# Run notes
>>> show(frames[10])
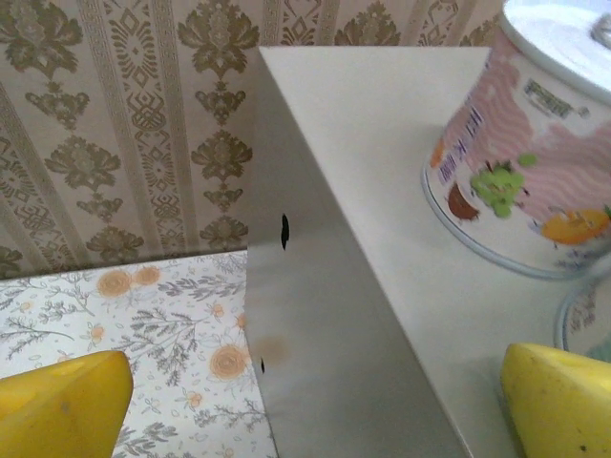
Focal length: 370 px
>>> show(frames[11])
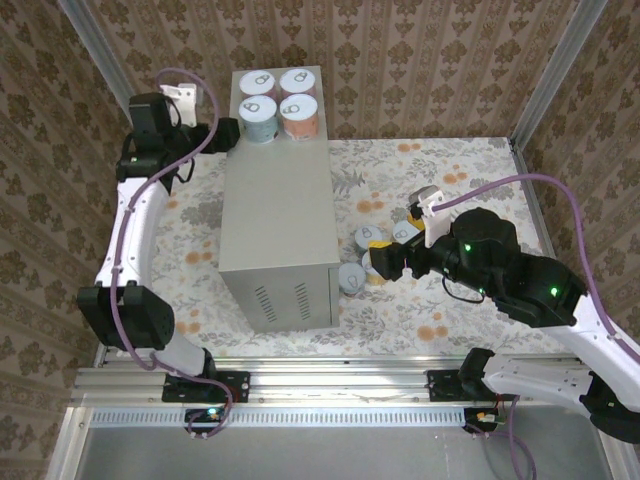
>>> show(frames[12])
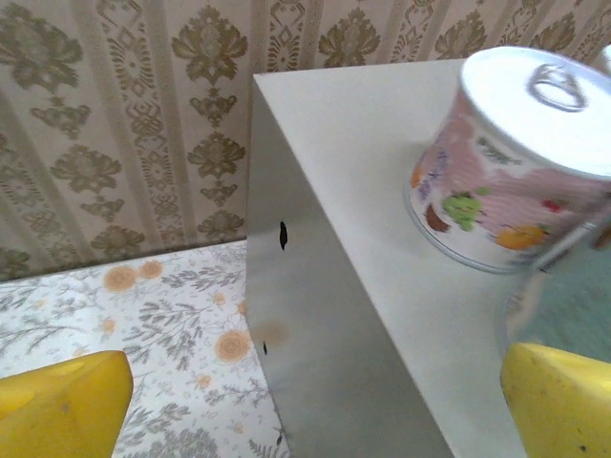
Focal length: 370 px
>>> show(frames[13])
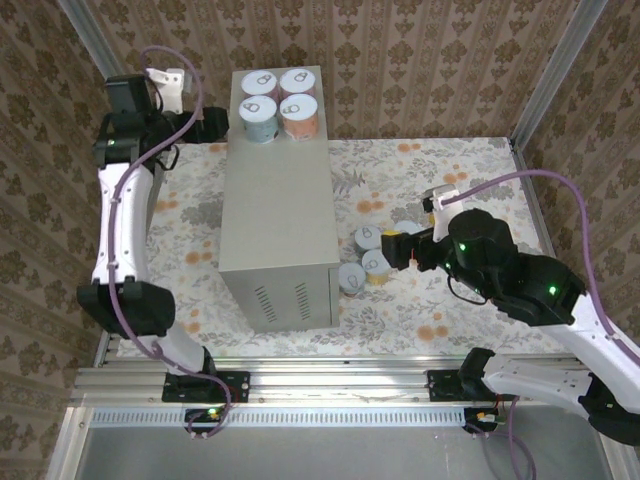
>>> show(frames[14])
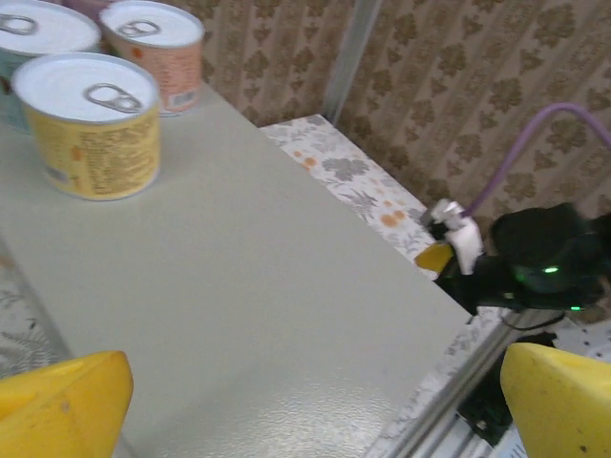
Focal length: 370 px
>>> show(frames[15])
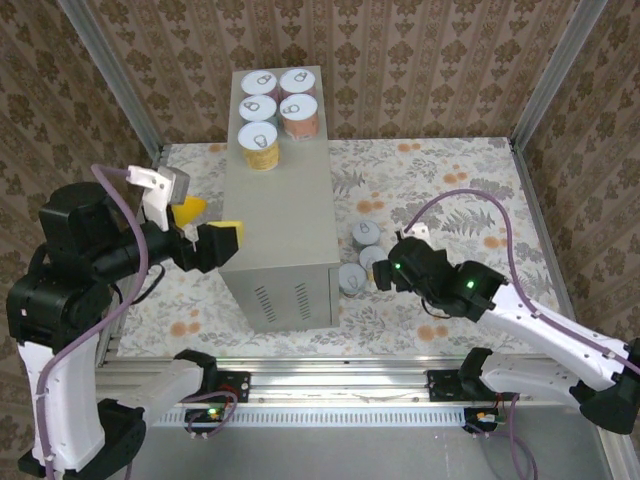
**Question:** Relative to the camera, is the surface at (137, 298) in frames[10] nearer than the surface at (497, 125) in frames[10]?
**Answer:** No.

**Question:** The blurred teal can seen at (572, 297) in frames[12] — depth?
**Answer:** 11.1cm.

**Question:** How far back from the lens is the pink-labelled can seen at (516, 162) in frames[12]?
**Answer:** 11.9cm.

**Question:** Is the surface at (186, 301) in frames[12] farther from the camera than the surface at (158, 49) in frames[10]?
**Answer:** Yes.

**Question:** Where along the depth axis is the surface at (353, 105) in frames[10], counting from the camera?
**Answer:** 17.4cm.

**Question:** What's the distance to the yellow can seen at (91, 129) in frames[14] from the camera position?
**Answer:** 20.5cm.

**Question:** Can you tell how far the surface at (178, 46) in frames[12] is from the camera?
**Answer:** 33.1cm.

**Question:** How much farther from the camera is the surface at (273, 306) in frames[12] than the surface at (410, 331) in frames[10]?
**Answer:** 20.9cm.

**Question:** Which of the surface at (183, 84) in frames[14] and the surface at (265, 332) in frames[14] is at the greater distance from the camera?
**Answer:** The surface at (183, 84) in frames[14].

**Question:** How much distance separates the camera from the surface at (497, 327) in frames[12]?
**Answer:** 14.6cm.

